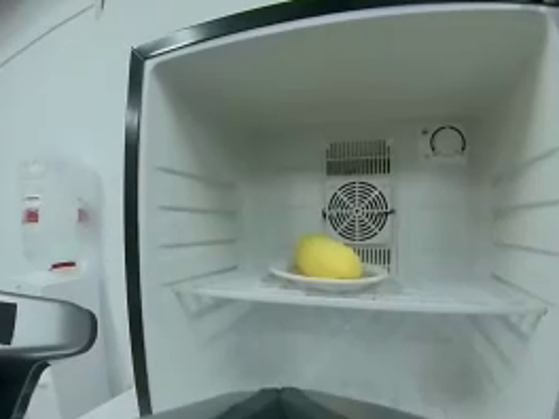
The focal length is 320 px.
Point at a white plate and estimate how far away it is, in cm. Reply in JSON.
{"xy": [331, 282], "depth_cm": 28.3}
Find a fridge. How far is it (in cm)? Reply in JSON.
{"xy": [530, 219], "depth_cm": 25.1}
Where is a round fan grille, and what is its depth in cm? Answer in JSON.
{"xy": [356, 212], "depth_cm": 42.8}
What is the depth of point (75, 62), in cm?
127.8
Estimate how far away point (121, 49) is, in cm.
117.3
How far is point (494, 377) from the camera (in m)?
0.305
